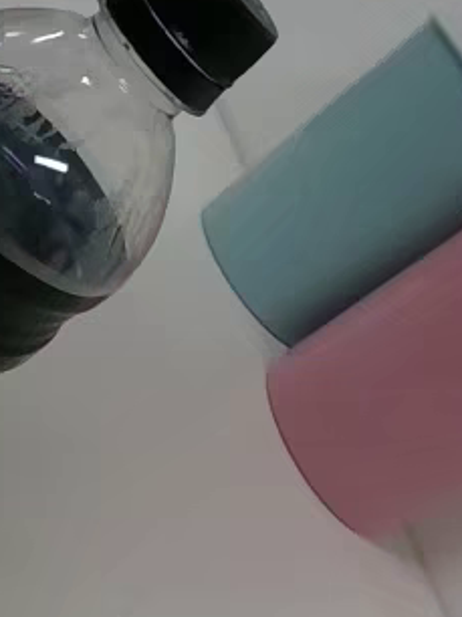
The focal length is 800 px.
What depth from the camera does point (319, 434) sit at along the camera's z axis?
520mm

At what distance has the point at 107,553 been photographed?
0.319 metres

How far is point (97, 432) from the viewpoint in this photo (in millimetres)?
365

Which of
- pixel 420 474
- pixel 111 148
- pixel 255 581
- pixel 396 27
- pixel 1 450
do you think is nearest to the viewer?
pixel 111 148

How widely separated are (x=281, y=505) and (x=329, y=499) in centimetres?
6.1

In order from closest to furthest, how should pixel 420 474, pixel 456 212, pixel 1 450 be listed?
pixel 1 450 < pixel 420 474 < pixel 456 212

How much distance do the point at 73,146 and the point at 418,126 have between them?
1.420 ft

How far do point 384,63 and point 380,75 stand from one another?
0.041ft

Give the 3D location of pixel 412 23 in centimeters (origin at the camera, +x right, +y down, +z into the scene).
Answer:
(17.0, -26.6, 78.6)

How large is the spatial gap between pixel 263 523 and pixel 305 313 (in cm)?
21.2

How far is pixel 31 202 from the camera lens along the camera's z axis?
16.1cm

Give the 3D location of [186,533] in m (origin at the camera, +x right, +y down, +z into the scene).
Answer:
(-0.021, 0.109, 0.374)

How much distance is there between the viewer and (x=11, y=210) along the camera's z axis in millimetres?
159

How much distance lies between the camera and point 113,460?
362mm

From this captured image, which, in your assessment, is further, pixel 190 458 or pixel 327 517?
pixel 327 517

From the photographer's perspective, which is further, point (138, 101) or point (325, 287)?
point (325, 287)

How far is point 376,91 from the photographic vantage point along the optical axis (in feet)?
1.918

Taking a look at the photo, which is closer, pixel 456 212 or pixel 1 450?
pixel 1 450

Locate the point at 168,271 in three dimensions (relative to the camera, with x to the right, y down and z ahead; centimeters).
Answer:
(-4.2, -2.4, 53.7)

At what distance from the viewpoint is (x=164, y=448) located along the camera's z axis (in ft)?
1.322

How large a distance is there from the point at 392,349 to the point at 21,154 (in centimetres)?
38.2

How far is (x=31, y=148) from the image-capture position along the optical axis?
0.524 ft

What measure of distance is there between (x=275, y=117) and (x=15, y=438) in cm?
59.9
